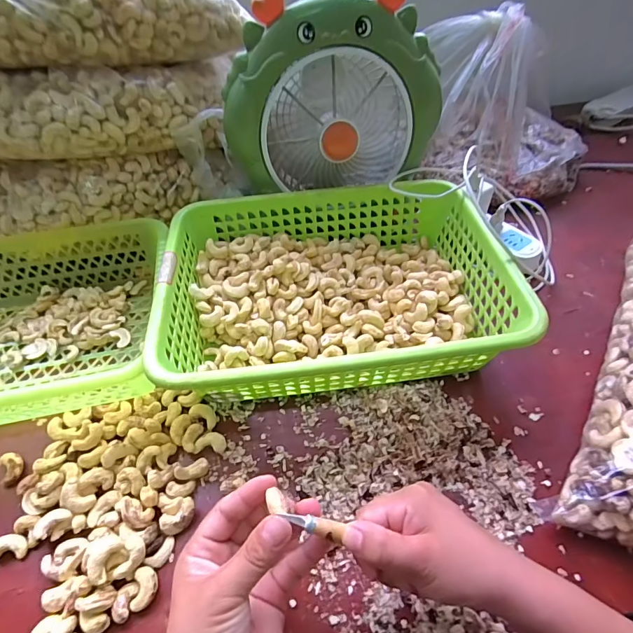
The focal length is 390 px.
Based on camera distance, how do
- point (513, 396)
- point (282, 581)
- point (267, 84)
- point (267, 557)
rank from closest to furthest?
point (267, 557) < point (282, 581) < point (513, 396) < point (267, 84)

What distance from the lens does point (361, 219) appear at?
0.511 metres

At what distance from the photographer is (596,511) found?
0.298 meters

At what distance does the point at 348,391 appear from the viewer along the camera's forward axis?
39.7 centimetres

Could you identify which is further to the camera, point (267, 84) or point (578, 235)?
point (578, 235)

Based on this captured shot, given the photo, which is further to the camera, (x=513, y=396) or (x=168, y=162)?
(x=168, y=162)

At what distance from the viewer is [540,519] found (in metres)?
0.316

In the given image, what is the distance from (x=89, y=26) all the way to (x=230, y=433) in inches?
17.28

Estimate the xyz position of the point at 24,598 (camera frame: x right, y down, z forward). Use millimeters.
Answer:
(-222, 214, 296)

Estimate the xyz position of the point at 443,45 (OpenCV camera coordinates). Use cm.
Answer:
(19.8, -42.1, 60.7)

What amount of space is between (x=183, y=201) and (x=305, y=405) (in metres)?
0.336

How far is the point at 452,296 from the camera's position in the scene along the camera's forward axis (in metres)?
0.436

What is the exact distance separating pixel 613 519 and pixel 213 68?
63.3cm

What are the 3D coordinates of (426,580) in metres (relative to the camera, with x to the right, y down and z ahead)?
(0.062, 0.149, 0.220)

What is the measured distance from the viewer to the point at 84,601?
273 millimetres

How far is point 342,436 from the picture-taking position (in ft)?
1.211

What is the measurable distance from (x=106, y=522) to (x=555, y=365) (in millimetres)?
456

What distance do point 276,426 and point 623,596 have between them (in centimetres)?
29.3

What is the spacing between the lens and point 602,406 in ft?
1.107

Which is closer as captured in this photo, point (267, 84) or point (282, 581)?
point (282, 581)

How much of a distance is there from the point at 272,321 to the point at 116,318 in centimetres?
19.6

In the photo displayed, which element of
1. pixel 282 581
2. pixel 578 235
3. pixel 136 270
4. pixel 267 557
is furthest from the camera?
pixel 578 235

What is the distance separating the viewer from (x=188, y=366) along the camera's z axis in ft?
1.255
